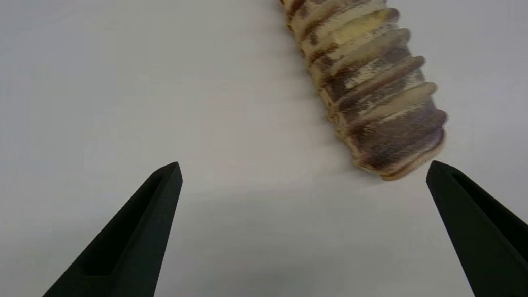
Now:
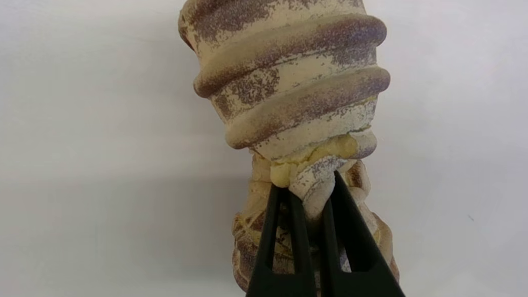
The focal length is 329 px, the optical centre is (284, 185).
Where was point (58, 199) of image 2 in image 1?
[231, 136]
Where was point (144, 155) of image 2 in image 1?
[287, 97]
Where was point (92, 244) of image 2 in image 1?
[254, 170]
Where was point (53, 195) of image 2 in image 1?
[228, 133]
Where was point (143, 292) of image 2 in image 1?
[292, 208]
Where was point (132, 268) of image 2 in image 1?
[283, 187]
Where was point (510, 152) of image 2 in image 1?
[519, 70]
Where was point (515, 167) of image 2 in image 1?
[526, 80]
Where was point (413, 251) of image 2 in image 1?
[480, 151]
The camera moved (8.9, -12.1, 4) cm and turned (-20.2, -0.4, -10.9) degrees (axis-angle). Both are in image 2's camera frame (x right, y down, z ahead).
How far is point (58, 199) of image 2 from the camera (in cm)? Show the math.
In image 1: (231, 136)
Lens distortion: small
Corrected for the turn = (231, 136) rotated by (20.2, 0.4, 10.9) degrees = (250, -5)
Parallax in y = -5 - 199 = -204 px
Pixels from centre = -5 - 185 = -190 px
Depth = (focal length * move down - pixels from centre * move ahead) / parallax = (329 * (-12.1) - (-190) * 4) / (-204) = (-3980.9 - (-760)) / (-204) = -3220.9 / (-204) = 15.8 cm
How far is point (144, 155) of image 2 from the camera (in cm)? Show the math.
In image 1: (287, 97)
Lens distortion: small
Corrected for the turn = (287, 97) rotated by (20.2, 0.4, 10.9) degrees = (322, -43)
Parallax in y = -43 - 155 = -198 px
Pixels from centre = -43 - 185 = -228 px
Depth = (focal length * move down - pixels from centre * move ahead) / parallax = (329 * (-12.1) - (-228) * 4) / (-198) = (-3980.9 - (-912)) / (-198) = -3068.9 / (-198) = 15.5 cm
